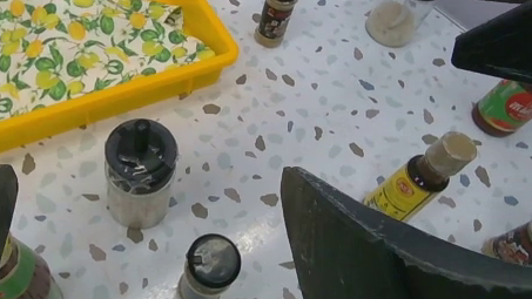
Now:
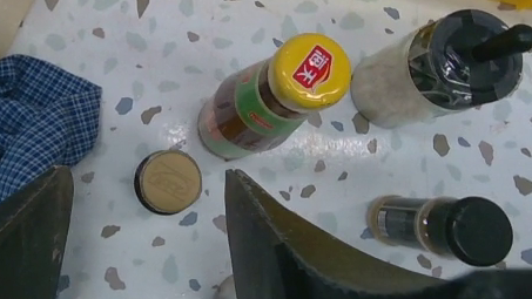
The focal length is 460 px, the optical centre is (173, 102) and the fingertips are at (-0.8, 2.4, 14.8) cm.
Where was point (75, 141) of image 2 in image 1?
out of view
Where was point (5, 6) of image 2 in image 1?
out of view
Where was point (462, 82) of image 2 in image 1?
[140, 172]
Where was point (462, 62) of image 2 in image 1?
[134, 159]
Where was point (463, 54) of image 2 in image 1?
[131, 154]
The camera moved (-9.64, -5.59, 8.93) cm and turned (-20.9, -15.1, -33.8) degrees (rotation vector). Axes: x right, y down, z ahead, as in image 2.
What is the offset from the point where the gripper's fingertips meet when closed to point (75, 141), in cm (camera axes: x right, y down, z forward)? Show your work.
In image 1: out of view, so can't triangulate
Depth ≈ 33.7 cm
Right of the camera = (x - centre x) * depth / focal length = (75 - 173) * 33.7 / 460 = -7.2 cm
Down from the camera = (y - centre y) * depth / focal length = (141 - 102) * 33.7 / 460 = 2.9 cm
From the fingertips = (right, down, depth) - fingertips = (-7.2, 2.9, 33.7) - (-0.8, 2.4, 14.8) = (-6.4, 0.5, 18.9) cm
Between the fingers? no
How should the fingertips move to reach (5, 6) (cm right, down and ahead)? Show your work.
In image 1: out of view, so can't triangulate
Depth ≈ 33.4 cm
Right of the camera = (x - centre x) * depth / focal length = (5 - 173) * 33.4 / 460 = -12.2 cm
Down from the camera = (y - centre y) * depth / focal length = (6 - 102) * 33.4 / 460 = -7.0 cm
From the fingertips = (right, down, depth) - fingertips = (-12.2, -7.0, 33.4) - (-0.8, 2.4, 14.8) = (-11.4, -9.4, 18.6) cm
Between the fingers? no
